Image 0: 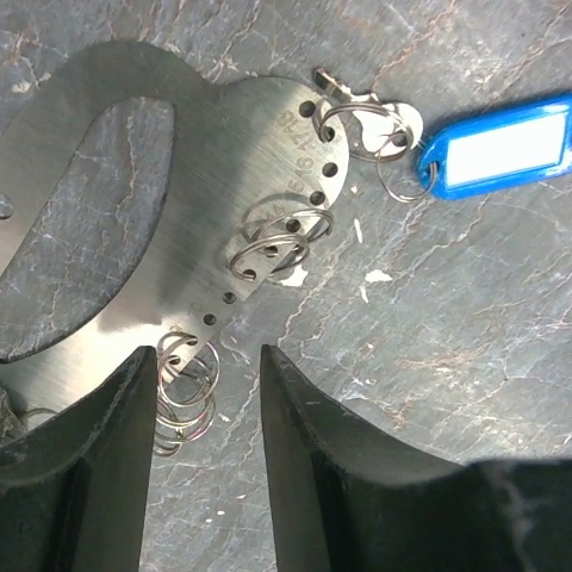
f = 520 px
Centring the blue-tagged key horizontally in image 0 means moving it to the left.
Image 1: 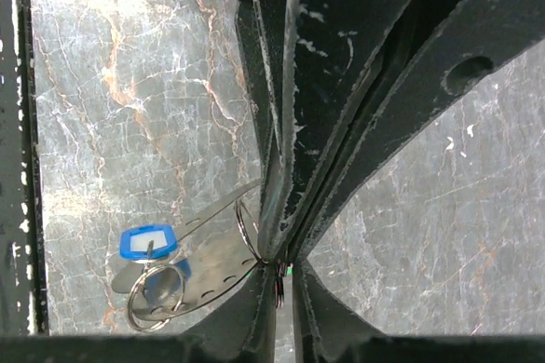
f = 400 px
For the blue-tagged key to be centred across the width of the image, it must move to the right.
